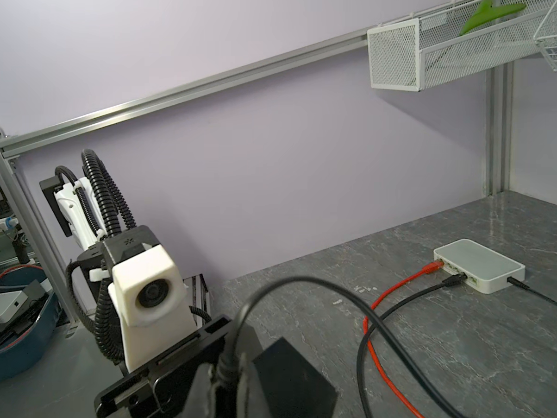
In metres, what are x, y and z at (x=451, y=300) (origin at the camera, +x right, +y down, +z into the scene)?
(0.257, 0.130, 0.536)

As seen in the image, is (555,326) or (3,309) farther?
(3,309)

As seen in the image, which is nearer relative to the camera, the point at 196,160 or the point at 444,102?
the point at 196,160

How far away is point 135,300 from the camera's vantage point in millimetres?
158

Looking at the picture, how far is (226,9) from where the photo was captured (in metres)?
0.567

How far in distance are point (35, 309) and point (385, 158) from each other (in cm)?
87.8

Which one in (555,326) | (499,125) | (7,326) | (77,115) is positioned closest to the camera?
(555,326)

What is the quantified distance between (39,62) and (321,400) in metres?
0.675

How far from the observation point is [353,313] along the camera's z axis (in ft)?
1.774

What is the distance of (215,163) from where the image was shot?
65.1 cm

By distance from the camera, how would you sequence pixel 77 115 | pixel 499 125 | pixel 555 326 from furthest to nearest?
1. pixel 499 125
2. pixel 77 115
3. pixel 555 326

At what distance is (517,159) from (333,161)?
406 millimetres

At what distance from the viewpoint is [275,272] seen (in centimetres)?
68.8

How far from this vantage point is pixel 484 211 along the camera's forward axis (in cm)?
74.7

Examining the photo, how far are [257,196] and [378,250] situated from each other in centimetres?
27.1

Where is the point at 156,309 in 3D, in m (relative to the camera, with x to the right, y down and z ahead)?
(-0.069, 0.054, 0.168)

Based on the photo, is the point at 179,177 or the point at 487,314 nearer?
the point at 487,314

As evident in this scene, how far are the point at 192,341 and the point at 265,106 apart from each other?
0.520 m

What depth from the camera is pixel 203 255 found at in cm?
71.0

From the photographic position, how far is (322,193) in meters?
0.740

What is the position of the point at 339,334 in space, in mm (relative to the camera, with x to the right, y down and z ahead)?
(89, 181, 509)

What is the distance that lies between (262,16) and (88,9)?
0.318 m

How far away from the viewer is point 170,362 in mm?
191
